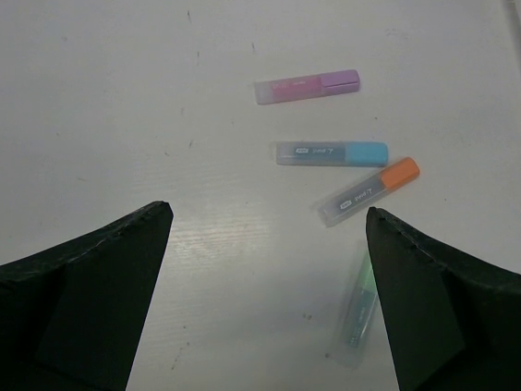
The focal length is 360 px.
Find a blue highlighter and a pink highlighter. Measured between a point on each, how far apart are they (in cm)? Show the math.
Blue highlighter: pixel (364, 154), depth ≈ 38.0 cm
Pink highlighter: pixel (343, 81), depth ≈ 40.0 cm
Gap across the image ≈ 8.4 cm
Depth gap = 40.0 - 38.0 = 2.0 cm
Distance = √(gap across the image² + depth gap²) = √(8.4² + 2.0²) = 8.6 cm
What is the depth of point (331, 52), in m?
0.42
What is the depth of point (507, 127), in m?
0.41
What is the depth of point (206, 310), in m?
0.35
